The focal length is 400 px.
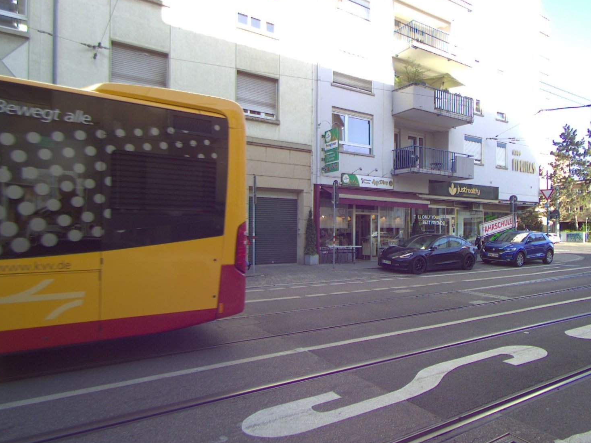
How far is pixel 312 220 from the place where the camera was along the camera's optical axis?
659 inches

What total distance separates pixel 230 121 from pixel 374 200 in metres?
13.0

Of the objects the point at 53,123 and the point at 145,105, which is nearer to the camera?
the point at 53,123

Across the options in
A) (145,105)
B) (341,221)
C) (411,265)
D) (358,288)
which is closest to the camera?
(145,105)

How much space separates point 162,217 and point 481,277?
9930 millimetres

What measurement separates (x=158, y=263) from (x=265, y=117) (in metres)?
2.23

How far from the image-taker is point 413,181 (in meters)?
19.6

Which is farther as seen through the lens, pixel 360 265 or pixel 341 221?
pixel 341 221

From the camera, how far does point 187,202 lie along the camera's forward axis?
4859 mm

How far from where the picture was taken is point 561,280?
10516 millimetres

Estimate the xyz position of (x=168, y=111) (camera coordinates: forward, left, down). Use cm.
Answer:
(466, 144, -120)

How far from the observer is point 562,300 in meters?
7.68

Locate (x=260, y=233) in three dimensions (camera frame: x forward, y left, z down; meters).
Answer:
(5.22, 0.44, 0.15)

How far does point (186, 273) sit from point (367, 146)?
49.4 ft

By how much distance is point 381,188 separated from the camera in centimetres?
1880

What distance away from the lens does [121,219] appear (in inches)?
185

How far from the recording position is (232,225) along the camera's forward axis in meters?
5.10

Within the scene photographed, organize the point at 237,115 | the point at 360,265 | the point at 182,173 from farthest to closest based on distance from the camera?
the point at 360,265 > the point at 237,115 > the point at 182,173

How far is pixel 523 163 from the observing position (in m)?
24.3

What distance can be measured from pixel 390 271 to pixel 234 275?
998 centimetres

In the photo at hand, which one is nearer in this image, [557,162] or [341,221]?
[341,221]

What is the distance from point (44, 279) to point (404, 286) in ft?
26.5

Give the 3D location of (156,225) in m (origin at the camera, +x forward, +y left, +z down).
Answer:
(4.51, 1.51, 0.04)
